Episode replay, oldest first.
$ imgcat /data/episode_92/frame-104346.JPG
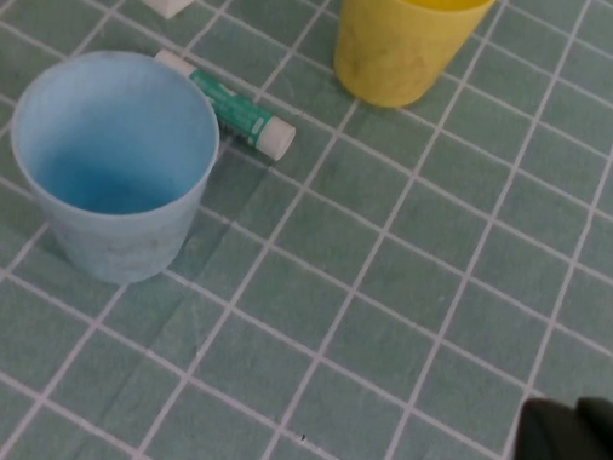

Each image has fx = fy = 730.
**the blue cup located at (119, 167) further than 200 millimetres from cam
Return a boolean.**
True

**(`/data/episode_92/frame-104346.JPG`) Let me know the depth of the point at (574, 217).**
421 millimetres

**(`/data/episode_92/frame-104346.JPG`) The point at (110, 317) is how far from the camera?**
339 millimetres

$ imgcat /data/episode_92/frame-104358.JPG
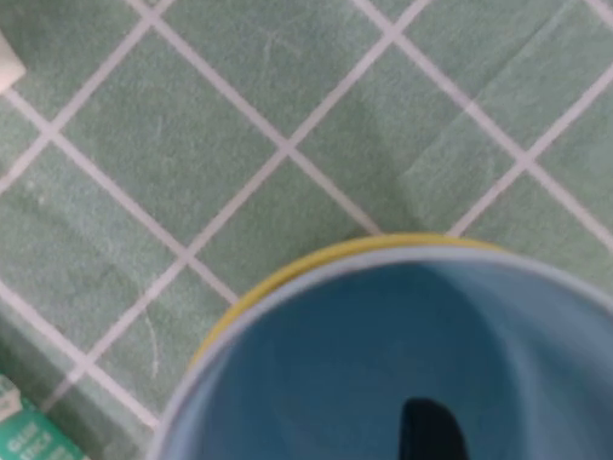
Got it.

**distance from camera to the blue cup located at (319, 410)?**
191 millimetres

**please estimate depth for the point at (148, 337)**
210 millimetres

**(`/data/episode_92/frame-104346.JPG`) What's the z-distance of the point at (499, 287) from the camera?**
390 millimetres

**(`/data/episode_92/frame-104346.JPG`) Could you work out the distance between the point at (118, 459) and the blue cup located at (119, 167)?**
137 millimetres

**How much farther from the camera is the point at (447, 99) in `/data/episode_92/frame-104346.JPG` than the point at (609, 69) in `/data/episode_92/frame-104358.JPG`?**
236 millimetres

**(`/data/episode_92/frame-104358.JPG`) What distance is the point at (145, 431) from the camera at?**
213 millimetres

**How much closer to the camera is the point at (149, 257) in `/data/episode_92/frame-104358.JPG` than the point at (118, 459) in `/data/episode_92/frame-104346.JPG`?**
104 millimetres

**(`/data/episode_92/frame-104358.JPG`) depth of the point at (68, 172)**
205 millimetres

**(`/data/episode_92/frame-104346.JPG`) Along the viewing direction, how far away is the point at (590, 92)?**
466 millimetres

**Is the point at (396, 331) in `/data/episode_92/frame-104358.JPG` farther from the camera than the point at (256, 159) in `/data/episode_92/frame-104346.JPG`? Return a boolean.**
False

